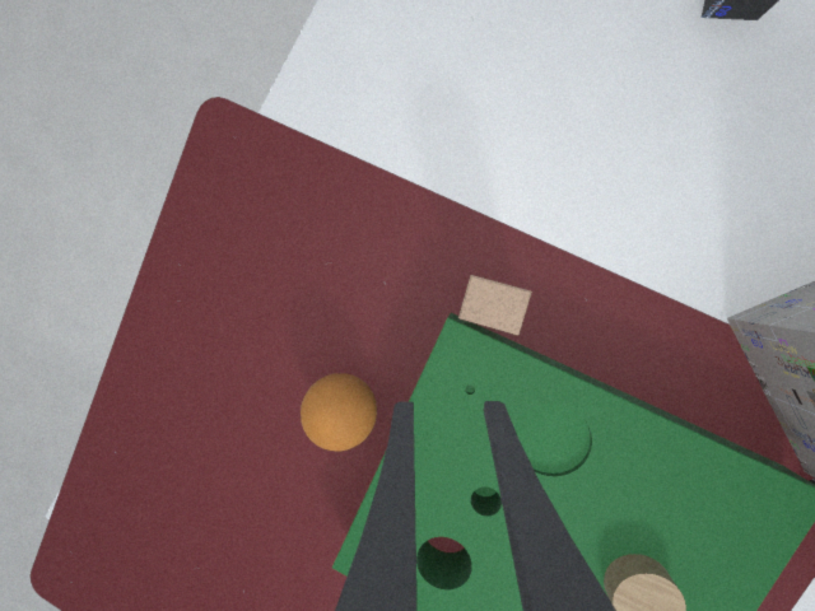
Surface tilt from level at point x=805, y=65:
0 deg
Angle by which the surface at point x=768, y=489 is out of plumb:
90 deg
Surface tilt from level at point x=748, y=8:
90 deg
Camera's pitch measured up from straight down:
10 deg
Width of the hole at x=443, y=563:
0.03 meters
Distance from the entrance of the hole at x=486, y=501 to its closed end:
0.02 meters
